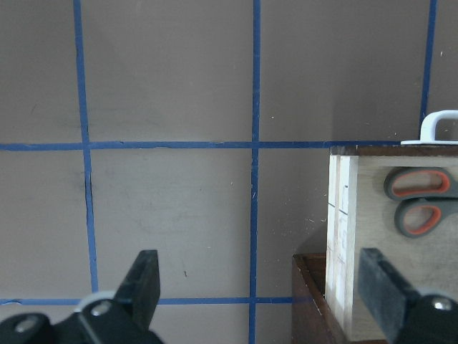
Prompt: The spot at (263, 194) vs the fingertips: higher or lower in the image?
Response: In the image, the spot at (263, 194) appears higher than the fingertips.

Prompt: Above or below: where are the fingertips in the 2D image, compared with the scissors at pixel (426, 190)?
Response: The fingertips appear below the scissors at pixel (426, 190) in the 2D image.

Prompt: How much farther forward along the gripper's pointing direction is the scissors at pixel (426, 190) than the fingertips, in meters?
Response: That'd be 0.211 meters.

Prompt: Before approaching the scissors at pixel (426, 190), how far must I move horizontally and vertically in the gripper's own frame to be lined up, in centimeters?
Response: Go 19.5 centimeters right and 2.5 centimeters down.

